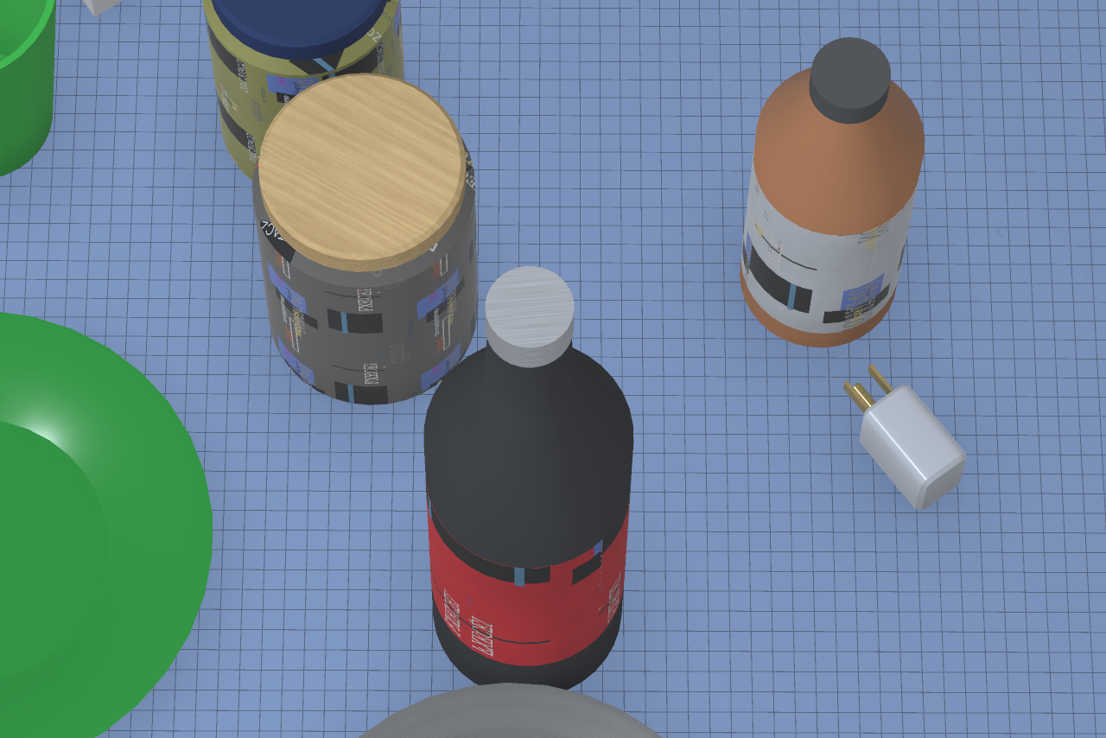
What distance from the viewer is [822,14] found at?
5.897ft

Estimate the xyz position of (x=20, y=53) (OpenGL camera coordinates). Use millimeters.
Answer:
(-210, 124, -1658)

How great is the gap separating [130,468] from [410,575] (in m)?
0.121

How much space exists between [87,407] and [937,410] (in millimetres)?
347

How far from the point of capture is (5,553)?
169.5 cm

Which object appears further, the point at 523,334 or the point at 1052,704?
the point at 1052,704

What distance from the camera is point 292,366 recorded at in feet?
5.642

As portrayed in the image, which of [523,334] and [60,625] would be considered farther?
[60,625]

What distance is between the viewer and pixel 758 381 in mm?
1731

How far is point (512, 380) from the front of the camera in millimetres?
1438

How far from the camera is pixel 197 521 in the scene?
5.542ft

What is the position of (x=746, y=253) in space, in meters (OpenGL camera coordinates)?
(0.079, 0.047, -1.711)

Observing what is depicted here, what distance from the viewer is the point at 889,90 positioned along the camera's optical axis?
161.1 centimetres

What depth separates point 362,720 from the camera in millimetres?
1673

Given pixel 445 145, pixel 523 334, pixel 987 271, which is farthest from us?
pixel 987 271

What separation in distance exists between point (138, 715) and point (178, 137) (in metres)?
0.255

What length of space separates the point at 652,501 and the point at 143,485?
8.13 inches
